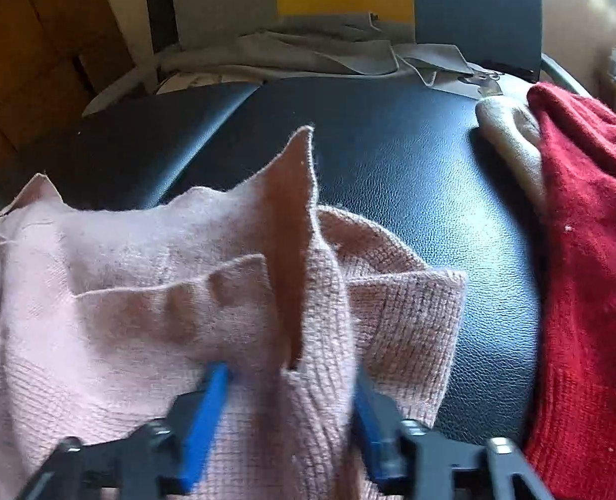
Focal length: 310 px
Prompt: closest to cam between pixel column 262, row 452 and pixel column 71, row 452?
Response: Pixel column 71, row 452.

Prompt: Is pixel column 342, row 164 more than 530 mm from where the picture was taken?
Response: No.

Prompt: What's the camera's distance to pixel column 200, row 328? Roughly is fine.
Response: 138 mm.

